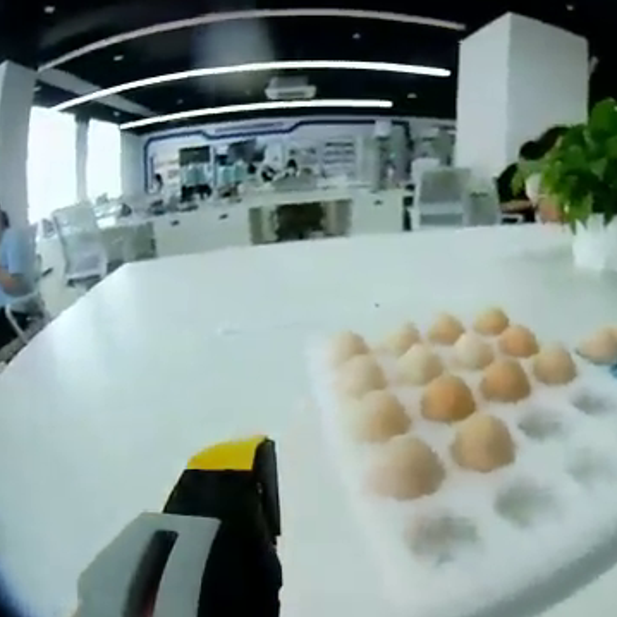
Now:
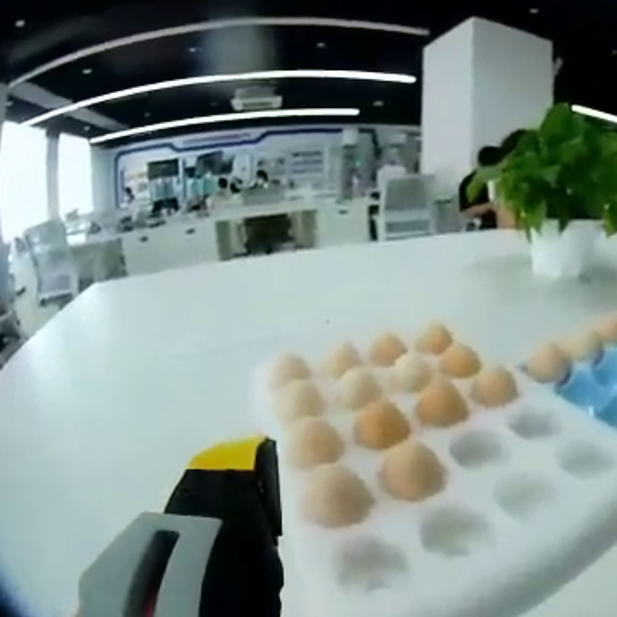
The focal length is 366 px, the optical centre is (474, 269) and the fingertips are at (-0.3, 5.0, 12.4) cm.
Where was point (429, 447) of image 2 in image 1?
[501, 419]
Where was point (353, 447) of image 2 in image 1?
[420, 421]
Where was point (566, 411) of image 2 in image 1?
out of view
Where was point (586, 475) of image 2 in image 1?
out of view
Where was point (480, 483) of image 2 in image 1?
[549, 455]
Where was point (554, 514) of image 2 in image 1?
out of view
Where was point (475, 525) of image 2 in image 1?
[546, 496]
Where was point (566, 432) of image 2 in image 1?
out of view
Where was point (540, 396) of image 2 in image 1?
[597, 377]
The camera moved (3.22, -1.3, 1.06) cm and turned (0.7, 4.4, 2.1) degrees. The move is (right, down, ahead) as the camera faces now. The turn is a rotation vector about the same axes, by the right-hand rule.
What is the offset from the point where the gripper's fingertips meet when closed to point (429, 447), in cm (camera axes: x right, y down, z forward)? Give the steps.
Same point in image 1: (501, 419)
Lens distortion: too large to triangulate
Depth by eye ≈ 23.3 cm
Right of the camera ≈ -3.1 cm
Down from the camera ≈ 12.4 cm
From the fingertips = (right, down, depth) - fingertips = (-3.1, 12.4, 23.3) - (-0.3, 5.0, 12.4) = (-2.8, 7.4, 10.9) cm
Between the fingers? no
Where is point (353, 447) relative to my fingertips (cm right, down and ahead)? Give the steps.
Same point in image 1: (420, 421)
Lens distortion: too large to triangulate
Depth by eye ≈ 22.3 cm
Right of the camera ≈ -8.4 cm
Down from the camera ≈ 12.4 cm
From the fingertips = (right, down, depth) - fingertips = (-8.4, 12.4, 22.3) - (-0.3, 5.0, 12.4) = (-8.1, 7.4, 9.9) cm
Between the fingers? no
